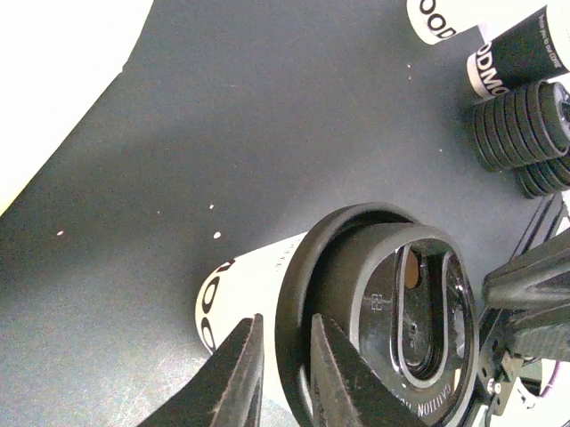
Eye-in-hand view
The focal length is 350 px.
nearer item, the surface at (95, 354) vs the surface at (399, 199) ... surface at (95, 354)
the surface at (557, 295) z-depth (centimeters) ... 13.5
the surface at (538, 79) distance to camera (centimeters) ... 39.9
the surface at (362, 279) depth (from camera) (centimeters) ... 9.7
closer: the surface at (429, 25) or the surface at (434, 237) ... surface at (434, 237)
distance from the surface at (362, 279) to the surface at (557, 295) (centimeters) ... 9.4
